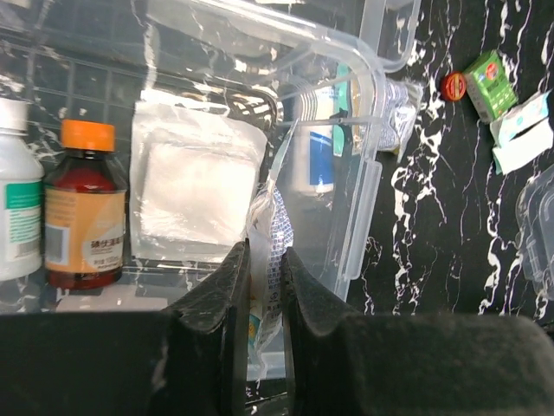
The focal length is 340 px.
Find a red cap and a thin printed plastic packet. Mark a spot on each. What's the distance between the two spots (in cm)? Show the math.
Red cap: at (453, 85), depth ≈ 31.6 cm
Thin printed plastic packet: at (275, 227), depth ≈ 13.3 cm
Gap across the image ≈ 21.0 cm
Depth gap = 31.6 − 13.3 = 18.3 cm
Straight-line distance = √(gap across the image² + depth gap²) = √(21.0² + 18.3²) = 27.9 cm
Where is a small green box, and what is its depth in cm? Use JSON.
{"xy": [489, 74], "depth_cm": 31.3}
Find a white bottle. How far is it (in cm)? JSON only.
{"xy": [16, 204], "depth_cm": 18.2}
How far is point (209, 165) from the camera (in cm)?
24.1
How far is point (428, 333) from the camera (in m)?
0.033
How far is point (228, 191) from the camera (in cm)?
24.2
